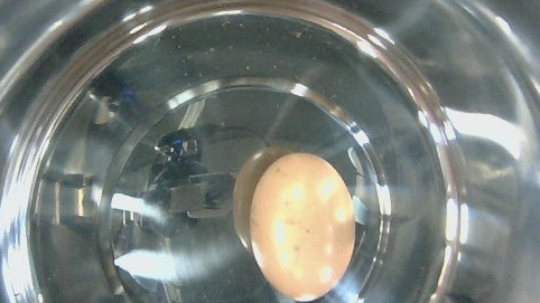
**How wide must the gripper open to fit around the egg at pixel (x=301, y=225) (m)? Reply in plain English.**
Side to side, the width of the egg at pixel (x=301, y=225) is about 0.044m.

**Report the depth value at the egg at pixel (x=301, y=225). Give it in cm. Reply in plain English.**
The egg at pixel (x=301, y=225) has a depth from the camera of 20.5cm.

